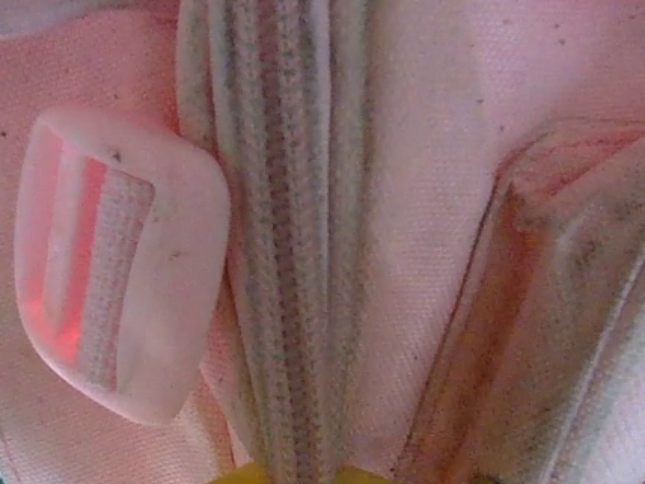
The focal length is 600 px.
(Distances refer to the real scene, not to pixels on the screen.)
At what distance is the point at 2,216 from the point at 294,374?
0.181ft

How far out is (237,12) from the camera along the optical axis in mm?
73

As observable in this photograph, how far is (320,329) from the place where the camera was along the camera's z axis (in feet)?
0.26

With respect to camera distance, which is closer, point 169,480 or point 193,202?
point 193,202

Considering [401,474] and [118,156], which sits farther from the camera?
[401,474]

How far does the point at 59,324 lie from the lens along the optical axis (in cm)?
8.2

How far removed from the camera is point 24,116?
93mm

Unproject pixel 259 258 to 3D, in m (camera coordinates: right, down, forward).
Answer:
(-0.008, 0.002, 0.078)

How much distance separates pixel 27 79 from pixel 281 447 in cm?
6.9

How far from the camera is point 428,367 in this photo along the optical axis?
105mm

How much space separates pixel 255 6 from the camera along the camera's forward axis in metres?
0.07

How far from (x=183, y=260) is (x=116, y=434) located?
45mm

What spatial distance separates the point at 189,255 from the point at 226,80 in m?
0.02

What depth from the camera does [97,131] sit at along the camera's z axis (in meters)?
0.08

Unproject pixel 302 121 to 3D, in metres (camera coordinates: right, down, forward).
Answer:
(-0.003, -0.015, 0.077)

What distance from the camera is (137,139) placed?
7.6 cm

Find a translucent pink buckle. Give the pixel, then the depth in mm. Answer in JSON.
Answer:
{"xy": [113, 269], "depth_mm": 78}
